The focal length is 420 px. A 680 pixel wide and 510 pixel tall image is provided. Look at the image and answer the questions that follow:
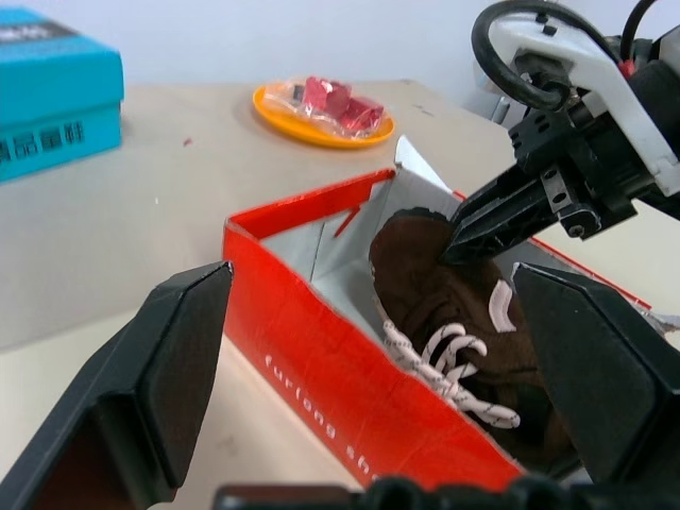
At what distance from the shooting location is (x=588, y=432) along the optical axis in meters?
0.073

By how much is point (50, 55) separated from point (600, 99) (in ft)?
1.251

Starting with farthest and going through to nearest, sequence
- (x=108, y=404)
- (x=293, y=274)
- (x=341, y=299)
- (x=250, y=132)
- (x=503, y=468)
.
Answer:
(x=250, y=132), (x=341, y=299), (x=293, y=274), (x=503, y=468), (x=108, y=404)

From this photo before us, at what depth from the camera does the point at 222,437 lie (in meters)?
0.213

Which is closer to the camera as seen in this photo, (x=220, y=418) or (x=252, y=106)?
(x=220, y=418)

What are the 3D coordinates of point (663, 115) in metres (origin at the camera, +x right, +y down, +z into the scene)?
(0.130, -0.055, 0.166)

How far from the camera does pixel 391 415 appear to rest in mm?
179

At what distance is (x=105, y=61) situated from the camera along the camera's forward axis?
360mm

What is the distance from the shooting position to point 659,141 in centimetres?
16.6

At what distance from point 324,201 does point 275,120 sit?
0.282 metres

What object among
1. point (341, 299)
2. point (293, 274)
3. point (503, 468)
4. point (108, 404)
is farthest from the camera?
point (341, 299)

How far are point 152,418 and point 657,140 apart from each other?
0.655ft

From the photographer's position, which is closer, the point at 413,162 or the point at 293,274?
the point at 293,274

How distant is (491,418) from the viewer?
209 millimetres

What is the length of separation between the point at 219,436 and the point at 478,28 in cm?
22.4

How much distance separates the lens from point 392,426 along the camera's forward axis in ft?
0.594

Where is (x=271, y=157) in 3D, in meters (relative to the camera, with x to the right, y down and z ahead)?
(-0.074, -0.106, 0.464)

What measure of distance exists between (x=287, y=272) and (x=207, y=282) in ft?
0.357

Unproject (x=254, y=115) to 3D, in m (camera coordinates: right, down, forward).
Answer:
(-0.109, -0.180, 0.544)

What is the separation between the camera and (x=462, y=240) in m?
0.235

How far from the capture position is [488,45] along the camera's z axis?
164 millimetres

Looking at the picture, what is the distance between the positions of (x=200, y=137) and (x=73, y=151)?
13.0 cm

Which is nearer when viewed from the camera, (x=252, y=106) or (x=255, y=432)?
(x=255, y=432)
